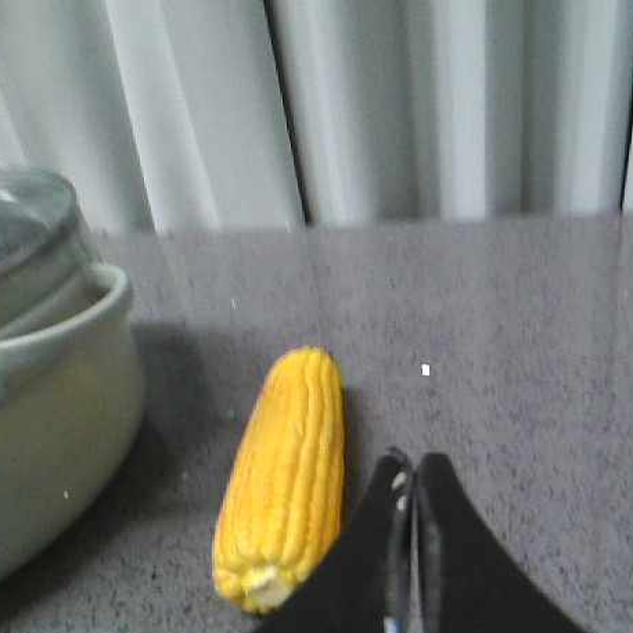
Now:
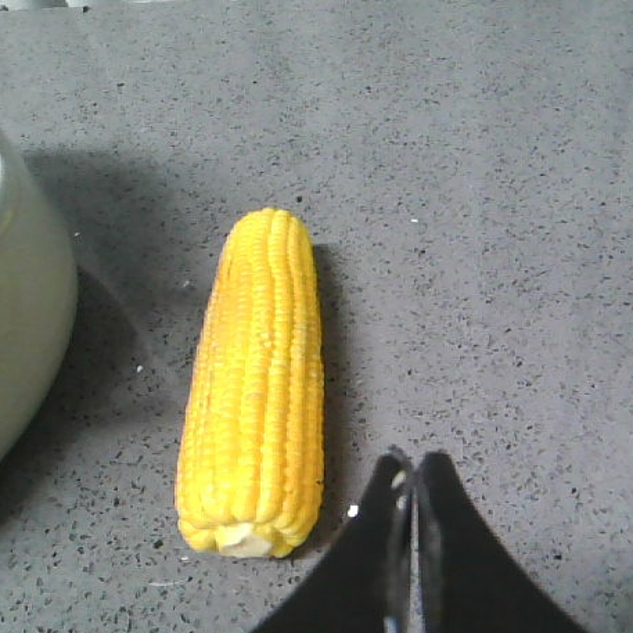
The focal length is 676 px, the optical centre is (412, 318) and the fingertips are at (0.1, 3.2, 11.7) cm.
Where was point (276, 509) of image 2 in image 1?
[299, 553]
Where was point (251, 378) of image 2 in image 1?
[285, 455]
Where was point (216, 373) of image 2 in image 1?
[257, 452]
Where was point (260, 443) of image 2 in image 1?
[289, 500]
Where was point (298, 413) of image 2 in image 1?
[322, 484]
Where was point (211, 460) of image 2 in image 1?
[247, 512]
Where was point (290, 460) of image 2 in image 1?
[313, 516]
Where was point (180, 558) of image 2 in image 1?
[206, 621]
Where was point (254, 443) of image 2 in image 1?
[284, 499]
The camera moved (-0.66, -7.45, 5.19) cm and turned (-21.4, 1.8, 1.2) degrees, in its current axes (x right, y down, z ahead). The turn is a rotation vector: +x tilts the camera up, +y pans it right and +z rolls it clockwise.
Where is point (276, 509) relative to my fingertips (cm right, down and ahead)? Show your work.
Same point in image 1: (299, 553)
Lens distortion: small
With the camera's turn undone = (299, 553) rotated by (21.4, -1.8, -1.2) degrees = (286, 295)
Disparity in y = 295 − 509 = -214 px
Pixels from centre = 295 − 318 = -23 px
Depth = (focal length × move down − pixels from centre × move ahead) / disparity = (676 × (-7.45) − (-23) × 5.19) / (-214) = (-5036.2 − (-119.37)) / (-214) = -4916.83 / (-214) = 23.0 cm
Right of the camera = (x − centre x) × depth / focal length = (276 − 412) × 23.0 / 676 = -4.6 cm
Down from the camera = (y − centre y) × depth / focal length = (509 − 318) × 23.0 / 676 = 6.5 cm
Offset = (right, down, depth) − fingertips = (-4.6, 6.5, 23.0) − (0.1, 3.2, 11.7) = (-4.7, 3.3, 11.3) cm
Between the fingers? no
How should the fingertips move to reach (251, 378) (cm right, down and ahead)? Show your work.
Same point in image 1: (285, 455)
Lens distortion: small
With the camera's turn undone = (285, 455) rotated by (21.4, -1.8, -1.2) degrees = (264, 202)
Disparity in y = 202 − 378 = -176 px
Pixels from centre = 202 − 318 = -116 px
Depth = (focal length × move down − pixels from centre × move ahead) / disparity = (676 × (-7.45) − (-116) × 5.19) / (-176) = (-5036.2 − (-602.04)) / (-176) = -4434.16 / (-176) = 25.2 cm
Right of the camera = (x − centre x) × depth / focal length = (251 − 412) × 25.2 / 676 = -6.0 cm
Down from the camera = (y − centre y) × depth / focal length = (378 − 318) × 25.2 / 676 = 2.2 cm
Offset = (right, down, depth) − fingertips = (-6.0, 2.2, 25.2) − (0.1, 3.2, 11.7) = (-6.1, -1.0, 13.5) cm
Between the fingers? no
